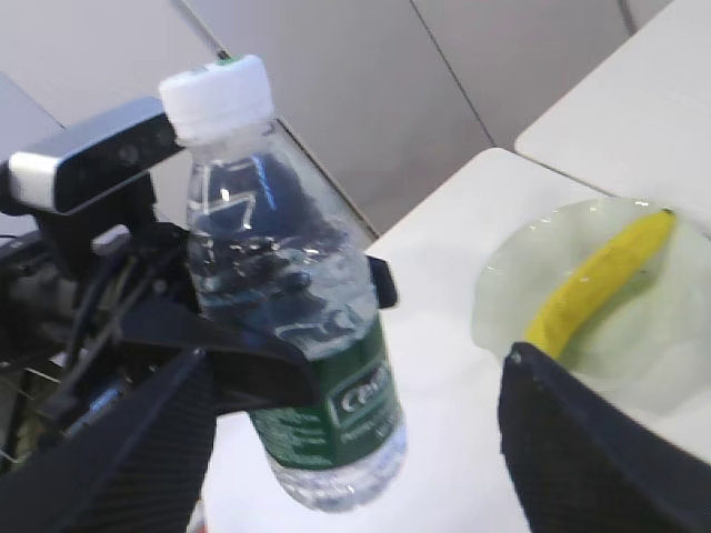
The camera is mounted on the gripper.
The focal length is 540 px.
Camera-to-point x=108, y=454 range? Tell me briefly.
Close to 0.077m.

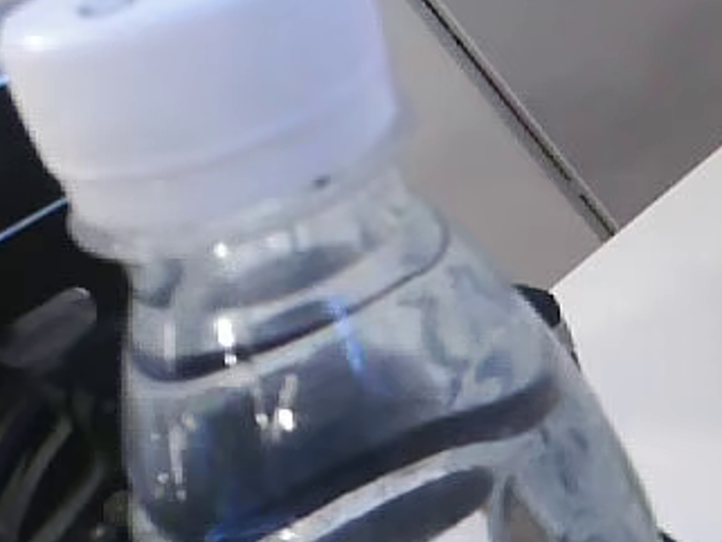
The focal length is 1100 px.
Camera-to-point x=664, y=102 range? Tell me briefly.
Close to 1.320m.

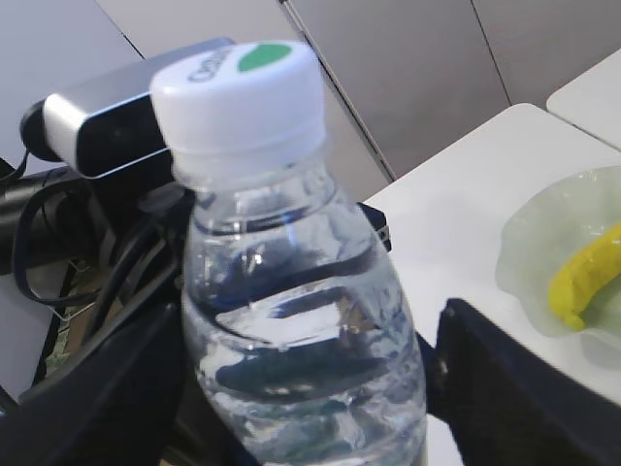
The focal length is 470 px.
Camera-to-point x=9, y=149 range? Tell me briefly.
Close to 1.088m.

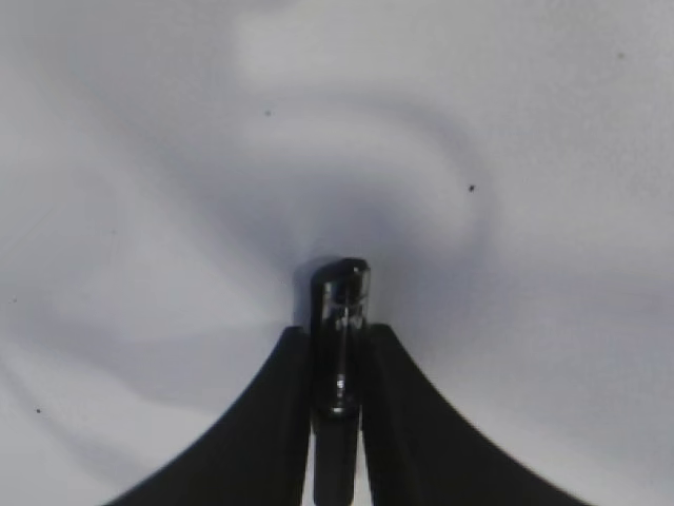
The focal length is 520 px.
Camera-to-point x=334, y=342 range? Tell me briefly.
Close to 0.111m.

